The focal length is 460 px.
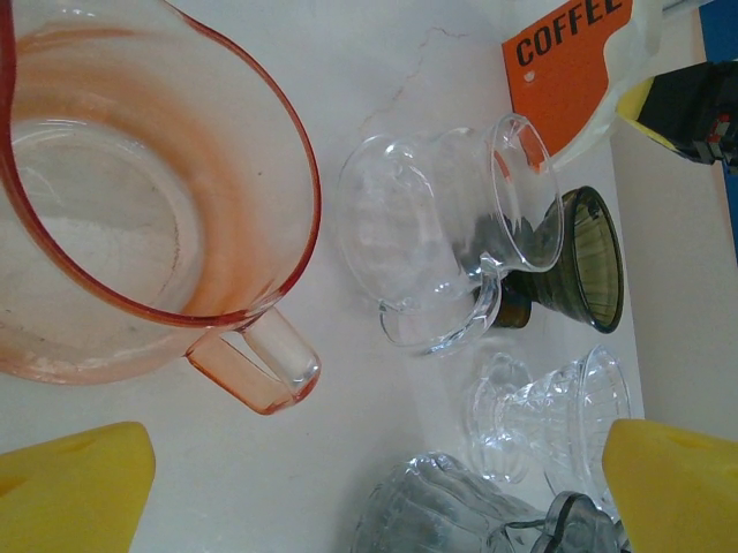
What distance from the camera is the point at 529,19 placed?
1.663ft

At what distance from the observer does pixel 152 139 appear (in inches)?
6.98

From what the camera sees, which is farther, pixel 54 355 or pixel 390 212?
pixel 390 212

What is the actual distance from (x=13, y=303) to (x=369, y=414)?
0.562 ft

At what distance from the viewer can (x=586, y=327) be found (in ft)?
1.68

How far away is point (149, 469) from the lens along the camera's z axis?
0.10m

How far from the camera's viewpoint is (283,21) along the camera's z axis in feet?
0.79

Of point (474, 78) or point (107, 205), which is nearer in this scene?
point (107, 205)

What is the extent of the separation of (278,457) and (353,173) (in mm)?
156

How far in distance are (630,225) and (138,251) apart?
0.74 meters

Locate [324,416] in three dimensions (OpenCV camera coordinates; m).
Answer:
(-0.023, 0.071, 0.229)

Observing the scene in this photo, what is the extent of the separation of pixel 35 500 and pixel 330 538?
0.19 meters

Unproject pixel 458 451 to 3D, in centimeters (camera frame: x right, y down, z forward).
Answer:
(6.0, 11.9, 30.7)

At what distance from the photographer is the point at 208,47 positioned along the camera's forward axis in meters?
0.12

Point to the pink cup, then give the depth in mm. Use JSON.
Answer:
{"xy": [248, 248], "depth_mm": 176}

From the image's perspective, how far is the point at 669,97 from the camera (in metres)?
0.34

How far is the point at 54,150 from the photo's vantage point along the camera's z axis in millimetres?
158

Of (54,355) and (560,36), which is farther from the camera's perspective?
(560,36)
